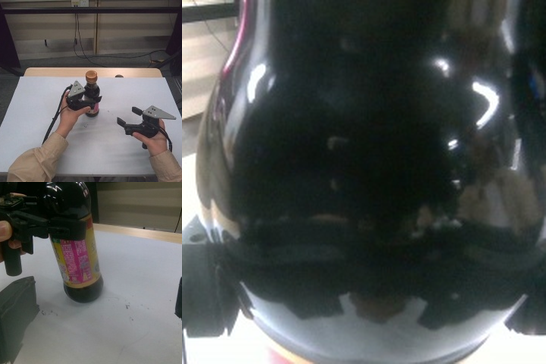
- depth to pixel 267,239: 60 mm
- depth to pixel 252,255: 63 mm
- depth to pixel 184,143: 1498 mm
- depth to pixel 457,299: 63 mm
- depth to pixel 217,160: 61 mm
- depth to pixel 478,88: 53 mm
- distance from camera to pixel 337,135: 52 mm
